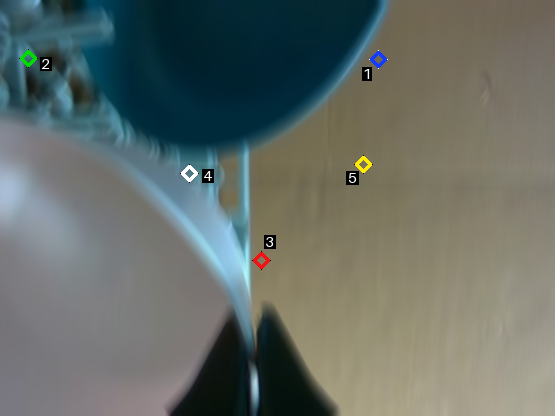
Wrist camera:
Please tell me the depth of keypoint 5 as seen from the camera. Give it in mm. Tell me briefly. The photo places keypoint 5 at a depth of 539 millimeters.
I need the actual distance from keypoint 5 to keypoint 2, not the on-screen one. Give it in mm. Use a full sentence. The actual distance between keypoint 5 and keypoint 2 is close to 419 millimeters.
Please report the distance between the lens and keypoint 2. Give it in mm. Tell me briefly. Measured from the camera, keypoint 2 is 238 millimeters away.
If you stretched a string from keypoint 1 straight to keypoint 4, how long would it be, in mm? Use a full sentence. The real-world distance between keypoint 1 and keypoint 4 is approximately 296 millimeters.
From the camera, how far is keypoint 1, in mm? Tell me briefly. The range from the camera to keypoint 1 is 506 millimeters.
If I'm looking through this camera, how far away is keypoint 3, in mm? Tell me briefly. Keypoint 3 appears at a camera distance of 619 millimeters.
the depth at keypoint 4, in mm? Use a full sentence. From where the picture was taken, keypoint 4 is about 408 millimeters away.
